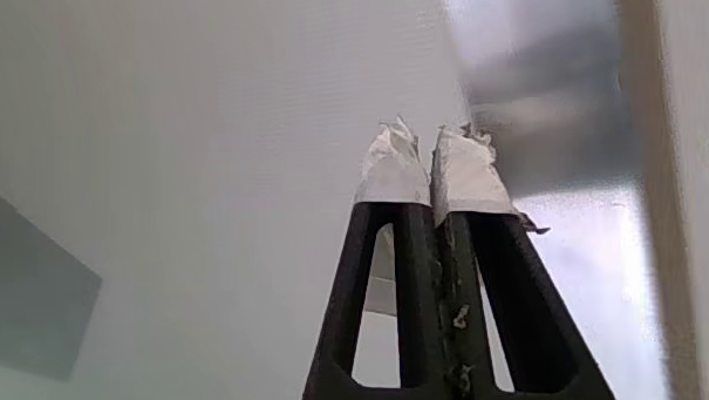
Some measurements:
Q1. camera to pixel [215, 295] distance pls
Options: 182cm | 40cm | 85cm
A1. 40cm

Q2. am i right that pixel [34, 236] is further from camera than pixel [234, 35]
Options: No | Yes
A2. Yes

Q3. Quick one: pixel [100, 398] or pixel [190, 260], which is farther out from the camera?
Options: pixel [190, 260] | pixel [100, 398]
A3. pixel [100, 398]

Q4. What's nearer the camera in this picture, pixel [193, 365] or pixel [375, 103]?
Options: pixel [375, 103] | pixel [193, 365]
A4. pixel [375, 103]

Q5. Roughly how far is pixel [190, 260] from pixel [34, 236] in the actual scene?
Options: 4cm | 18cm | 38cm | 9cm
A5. 9cm

